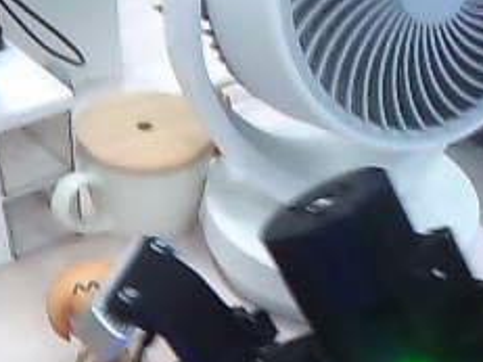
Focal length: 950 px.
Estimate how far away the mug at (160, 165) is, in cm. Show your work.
True size ≈ 9.4 cm
Edge pixels: (76, 165), (208, 165)
Size in pixels = 208 - 76 = 132 px
Depth = focal length * true size / size in pixels = 950 * 9.4 / 132 = 67.7 cm
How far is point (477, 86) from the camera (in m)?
0.578
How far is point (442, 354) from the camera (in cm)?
39.0
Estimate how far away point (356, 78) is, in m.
0.546
